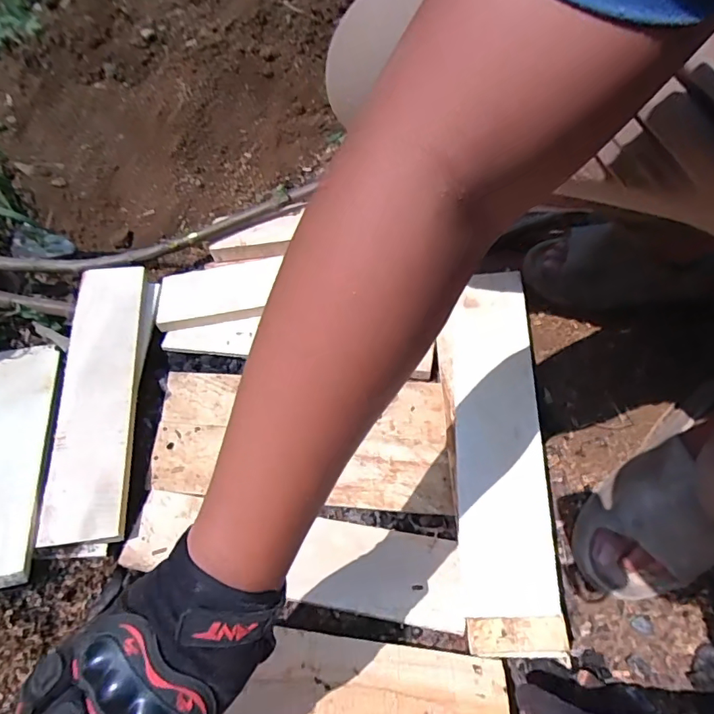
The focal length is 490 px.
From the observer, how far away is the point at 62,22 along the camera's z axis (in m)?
1.03

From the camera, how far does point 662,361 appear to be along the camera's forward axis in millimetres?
637

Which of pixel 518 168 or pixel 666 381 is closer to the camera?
pixel 518 168

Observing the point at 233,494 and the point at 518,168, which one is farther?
the point at 233,494

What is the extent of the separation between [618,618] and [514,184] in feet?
1.75

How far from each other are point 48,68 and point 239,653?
1.22 m

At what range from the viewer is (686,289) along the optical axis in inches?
23.82

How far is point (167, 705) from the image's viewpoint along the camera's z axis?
27.3cm

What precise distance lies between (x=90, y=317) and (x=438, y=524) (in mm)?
553

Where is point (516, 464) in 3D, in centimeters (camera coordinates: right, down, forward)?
(17.1, 11.5, 52.8)

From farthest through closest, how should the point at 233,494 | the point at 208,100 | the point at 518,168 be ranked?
the point at 208,100 → the point at 233,494 → the point at 518,168

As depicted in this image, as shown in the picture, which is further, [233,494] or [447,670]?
[447,670]

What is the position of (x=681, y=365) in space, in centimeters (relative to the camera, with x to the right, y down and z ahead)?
(41.5, 1.1, 63.1)

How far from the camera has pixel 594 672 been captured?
529mm

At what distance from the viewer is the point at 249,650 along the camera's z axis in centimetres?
29.0

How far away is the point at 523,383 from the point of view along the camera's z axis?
565 mm

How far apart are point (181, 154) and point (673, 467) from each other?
899mm

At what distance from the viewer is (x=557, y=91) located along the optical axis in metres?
0.18

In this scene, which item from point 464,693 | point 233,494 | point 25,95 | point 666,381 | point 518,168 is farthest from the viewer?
point 25,95

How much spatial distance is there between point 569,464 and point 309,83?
32.61 inches

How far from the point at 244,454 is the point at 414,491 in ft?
1.17

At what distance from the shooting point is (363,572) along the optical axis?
54.5 cm

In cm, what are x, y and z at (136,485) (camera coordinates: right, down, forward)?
(-27.5, 16.0, 61.4)
